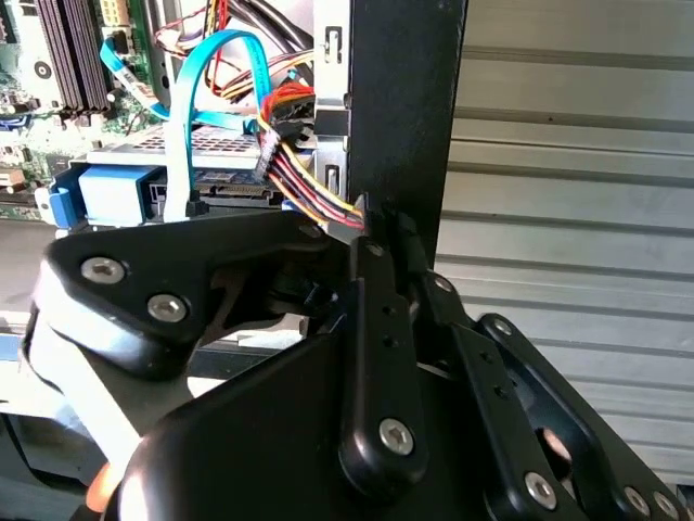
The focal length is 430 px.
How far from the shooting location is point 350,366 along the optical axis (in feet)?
0.261

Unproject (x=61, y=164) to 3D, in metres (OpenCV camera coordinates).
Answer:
(-0.227, -0.075, 0.339)

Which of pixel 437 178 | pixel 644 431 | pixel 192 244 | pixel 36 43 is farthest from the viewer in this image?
pixel 644 431

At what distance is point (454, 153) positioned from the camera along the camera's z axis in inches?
12.87

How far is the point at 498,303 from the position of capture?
385mm

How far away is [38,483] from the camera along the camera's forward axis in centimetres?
185.5

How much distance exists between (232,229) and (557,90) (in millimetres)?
287

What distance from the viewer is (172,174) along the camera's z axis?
154mm

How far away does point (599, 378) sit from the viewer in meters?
0.415

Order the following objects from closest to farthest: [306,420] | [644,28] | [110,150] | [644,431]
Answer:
[306,420], [110,150], [644,28], [644,431]

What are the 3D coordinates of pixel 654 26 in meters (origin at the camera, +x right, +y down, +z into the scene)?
(0.201, -0.151, 0.276)

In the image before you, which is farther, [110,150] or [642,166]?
[642,166]

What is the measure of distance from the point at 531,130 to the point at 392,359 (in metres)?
0.289

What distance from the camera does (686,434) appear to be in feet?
1.451

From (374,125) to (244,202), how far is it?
7.1 centimetres

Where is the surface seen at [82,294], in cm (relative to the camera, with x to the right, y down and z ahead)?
(-4.3, 0.6, 7.0)

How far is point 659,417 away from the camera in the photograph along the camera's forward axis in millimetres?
433

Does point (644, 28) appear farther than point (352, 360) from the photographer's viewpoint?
Yes

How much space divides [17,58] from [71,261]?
0.331 metres

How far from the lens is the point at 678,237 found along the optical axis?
0.341m

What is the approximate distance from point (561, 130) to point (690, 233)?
0.141 m

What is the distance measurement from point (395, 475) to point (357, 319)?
0.034 metres
